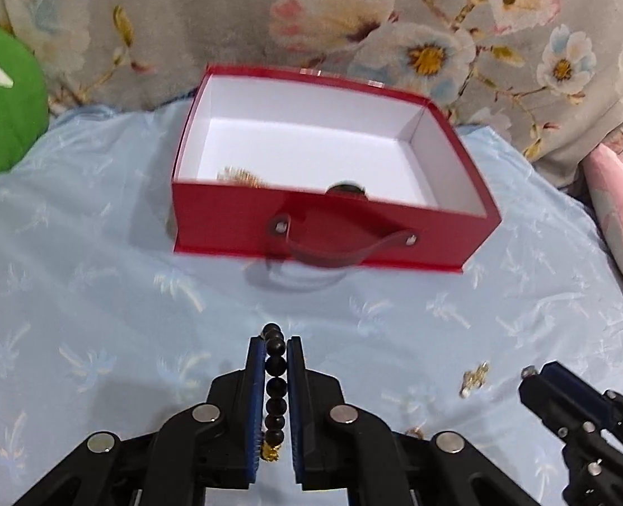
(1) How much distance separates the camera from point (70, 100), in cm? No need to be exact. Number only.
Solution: 45
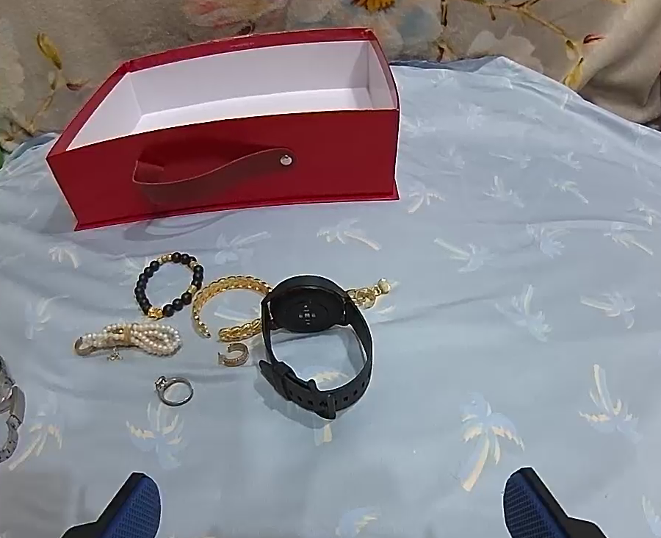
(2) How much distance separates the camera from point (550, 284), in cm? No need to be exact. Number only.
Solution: 32
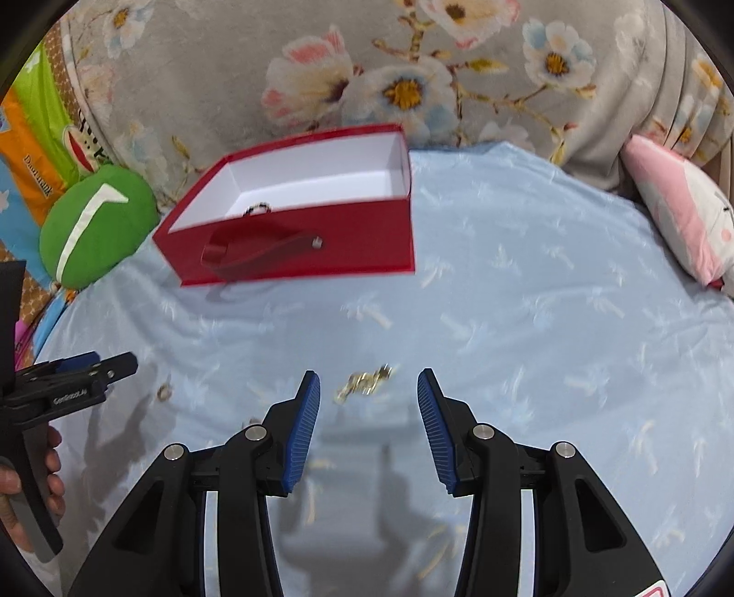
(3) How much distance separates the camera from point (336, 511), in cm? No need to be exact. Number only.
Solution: 14
